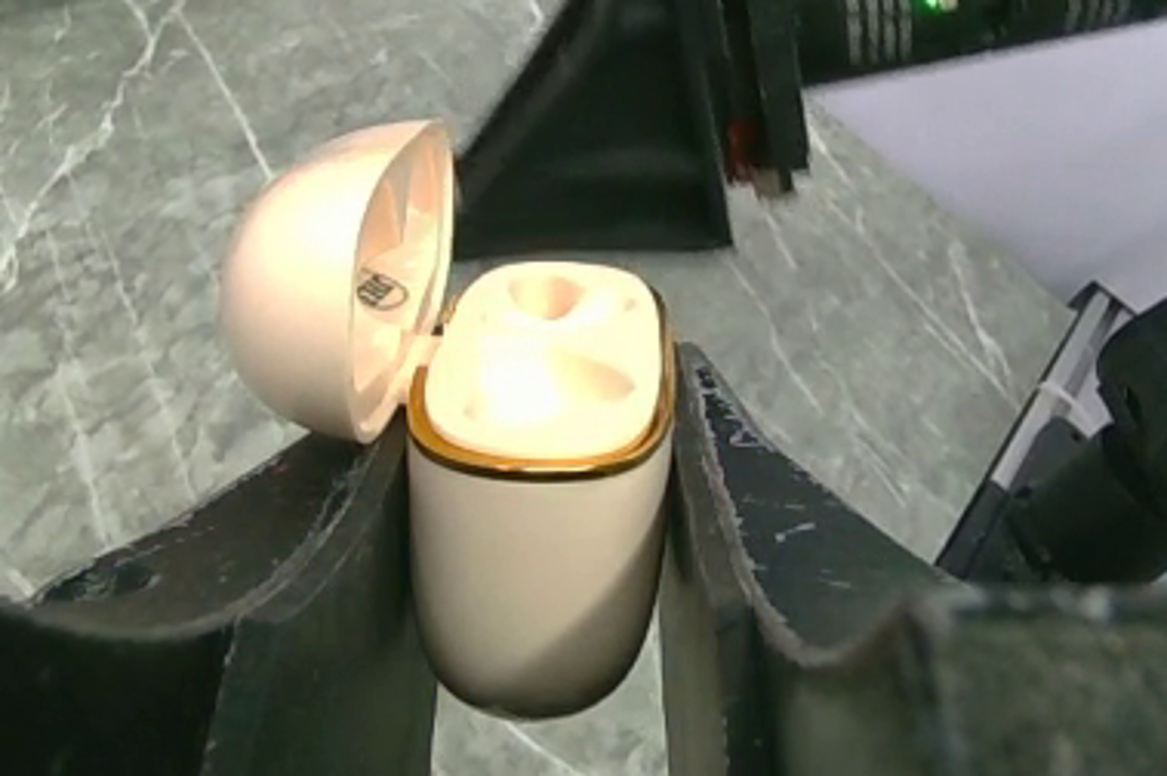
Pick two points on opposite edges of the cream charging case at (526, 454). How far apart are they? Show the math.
Physical span ≈ 5.1 cm
Endpoints: (326, 149), (645, 636)
Span in pixels = √((645 - 326)² + (636 - 149)²) = 582 px
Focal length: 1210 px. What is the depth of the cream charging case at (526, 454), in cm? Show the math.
Distance = focal length · physical span / span in pixels = 1210 · 5.1 / 582 = 10.6 cm
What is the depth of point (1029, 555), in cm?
53.4
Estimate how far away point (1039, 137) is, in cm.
78.6
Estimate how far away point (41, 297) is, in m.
0.401
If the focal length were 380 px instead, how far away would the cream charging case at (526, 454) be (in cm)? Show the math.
Distance = focal length · physical span / span in pixels = 380 · 5.1 / 582 = 3.3 cm
